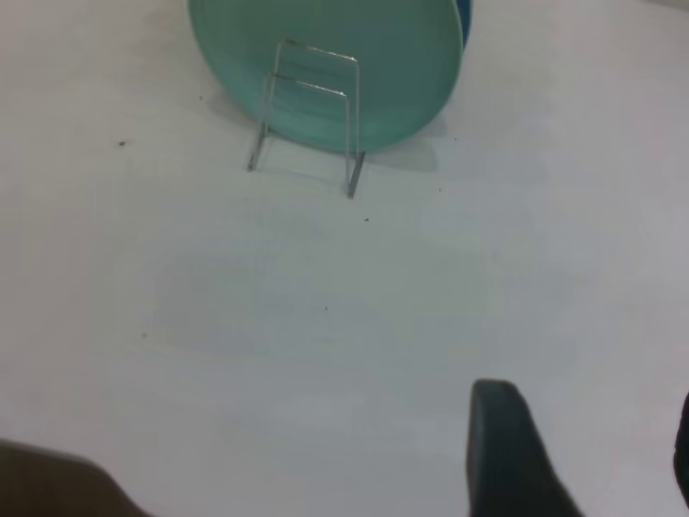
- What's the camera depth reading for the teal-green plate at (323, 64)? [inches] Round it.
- approx. 20 inches
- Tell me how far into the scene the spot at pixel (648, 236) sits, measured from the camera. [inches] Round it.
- approx. 21 inches
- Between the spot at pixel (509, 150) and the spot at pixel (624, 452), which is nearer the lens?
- the spot at pixel (624, 452)
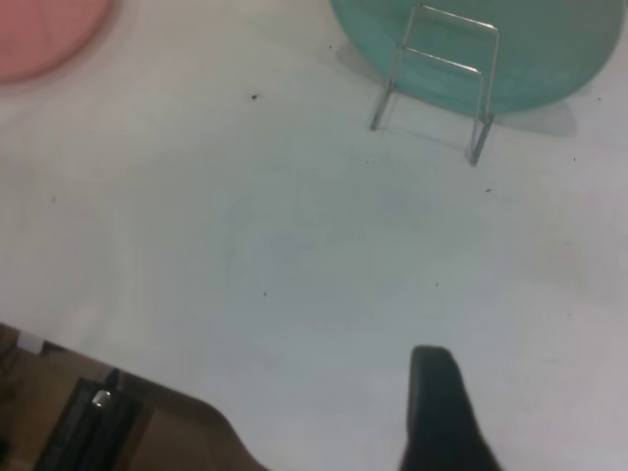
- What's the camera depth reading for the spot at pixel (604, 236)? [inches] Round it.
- approx. 17 inches
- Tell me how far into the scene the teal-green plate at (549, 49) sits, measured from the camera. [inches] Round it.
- approx. 17 inches
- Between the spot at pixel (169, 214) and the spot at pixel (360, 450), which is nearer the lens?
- the spot at pixel (360, 450)
